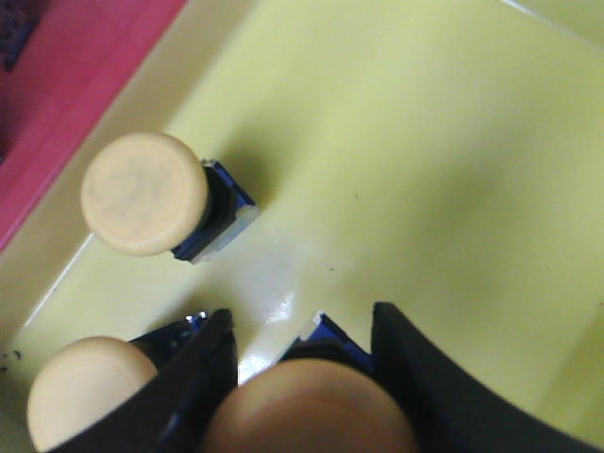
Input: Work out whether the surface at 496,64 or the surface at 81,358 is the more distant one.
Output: surface at 496,64
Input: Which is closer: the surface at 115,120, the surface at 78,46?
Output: surface at 115,120
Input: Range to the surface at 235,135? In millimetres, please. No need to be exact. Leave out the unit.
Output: 220
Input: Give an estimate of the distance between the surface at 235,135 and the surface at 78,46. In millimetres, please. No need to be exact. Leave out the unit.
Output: 93
